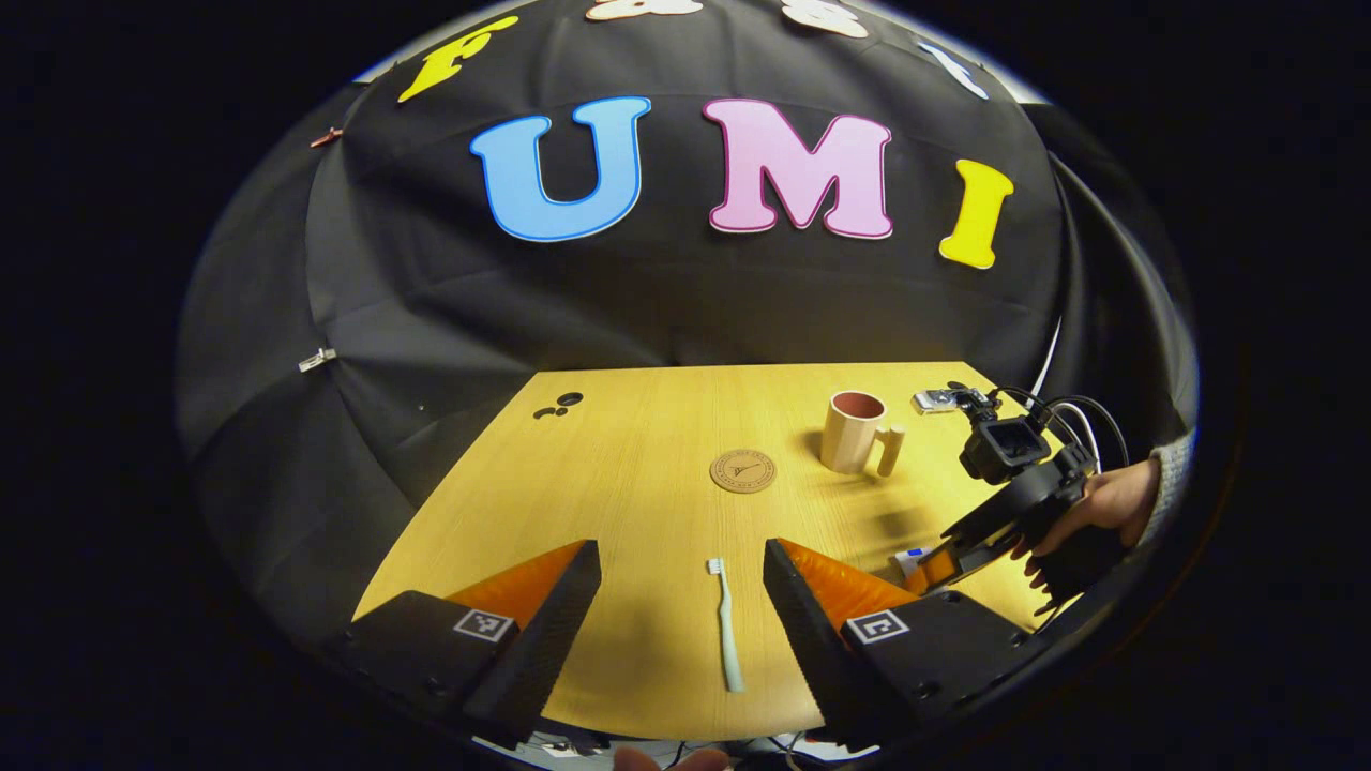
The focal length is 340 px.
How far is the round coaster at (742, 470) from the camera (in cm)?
45.7
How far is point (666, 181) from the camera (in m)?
0.455
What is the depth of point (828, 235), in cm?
50.9
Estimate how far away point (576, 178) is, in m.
0.436
